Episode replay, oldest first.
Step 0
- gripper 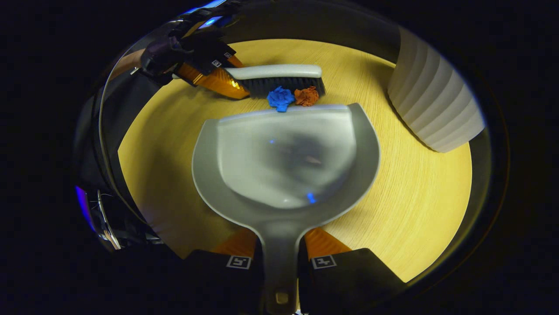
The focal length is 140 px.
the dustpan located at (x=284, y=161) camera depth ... 0.16 meters
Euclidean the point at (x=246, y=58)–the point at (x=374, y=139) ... 0.37 meters
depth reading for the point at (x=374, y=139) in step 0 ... 0.12 meters
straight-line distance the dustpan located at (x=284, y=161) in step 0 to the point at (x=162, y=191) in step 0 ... 0.25 meters
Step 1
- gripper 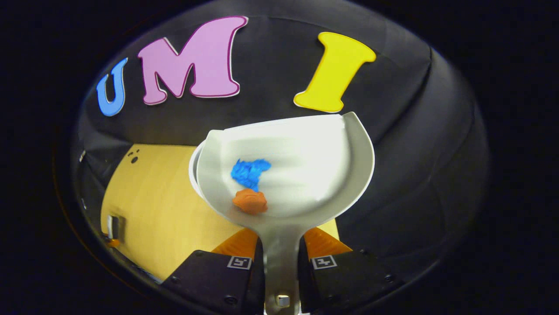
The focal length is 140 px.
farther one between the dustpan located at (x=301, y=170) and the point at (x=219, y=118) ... the point at (x=219, y=118)
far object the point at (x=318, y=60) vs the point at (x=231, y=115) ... the point at (x=231, y=115)
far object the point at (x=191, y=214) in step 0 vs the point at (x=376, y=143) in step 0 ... the point at (x=191, y=214) in step 0
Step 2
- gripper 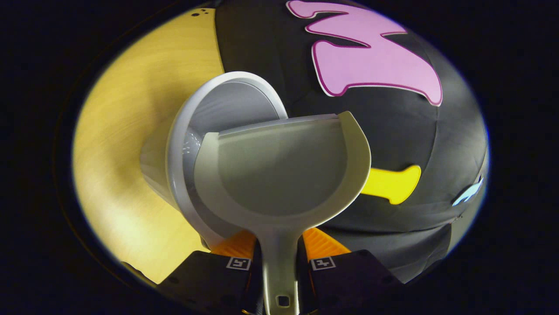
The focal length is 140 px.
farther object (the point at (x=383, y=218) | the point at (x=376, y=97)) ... the point at (x=383, y=218)
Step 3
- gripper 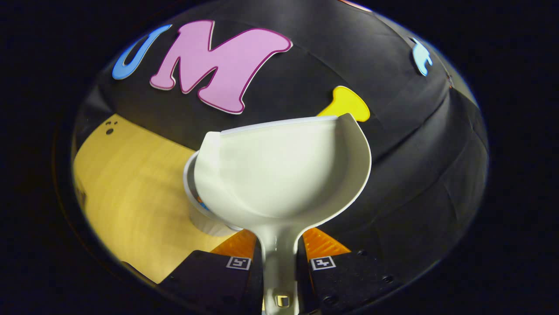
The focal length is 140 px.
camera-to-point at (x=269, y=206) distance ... 0.14 meters
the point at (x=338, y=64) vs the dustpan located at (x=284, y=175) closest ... the dustpan located at (x=284, y=175)
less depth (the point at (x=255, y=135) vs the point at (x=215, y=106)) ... the point at (x=255, y=135)
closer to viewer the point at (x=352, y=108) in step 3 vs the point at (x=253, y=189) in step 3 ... the point at (x=253, y=189) in step 3
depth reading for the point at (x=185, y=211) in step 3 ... 0.37 meters
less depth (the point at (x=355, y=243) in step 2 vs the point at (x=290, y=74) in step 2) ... the point at (x=290, y=74) in step 2
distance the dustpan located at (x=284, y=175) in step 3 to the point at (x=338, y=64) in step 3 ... 0.33 meters
